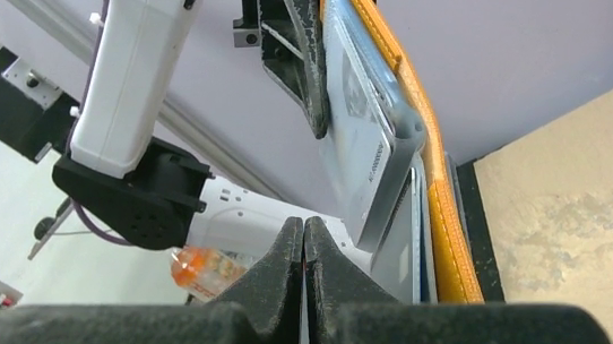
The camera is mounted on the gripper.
how far is the card holder at x=456, y=277 off the gripper centerline, left or right?
1. left: 1.5 inches 2. right: 1.5 inches
Answer: 2.
